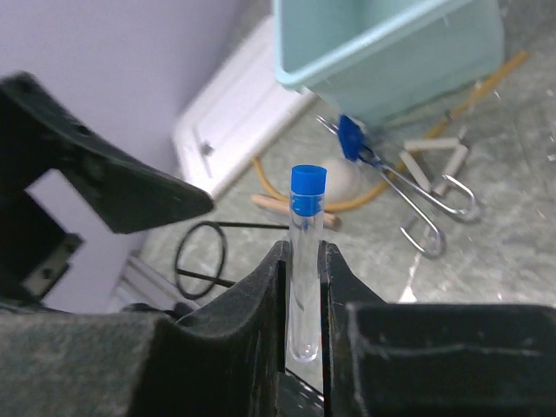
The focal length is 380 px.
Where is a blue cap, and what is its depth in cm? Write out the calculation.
Pixel: (307, 174)
Edges: (308, 165), (308, 215)
Span in the image = 215 - 165 = 50 px
Actual span ~ 1.8 cm
Depth = focal length * actual span / span in the image = 380 * 1.8 / 50 = 13.7 cm
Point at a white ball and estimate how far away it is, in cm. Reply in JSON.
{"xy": [342, 169], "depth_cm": 46.8}
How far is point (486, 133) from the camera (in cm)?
37.9
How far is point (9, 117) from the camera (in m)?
0.19
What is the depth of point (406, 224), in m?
0.40
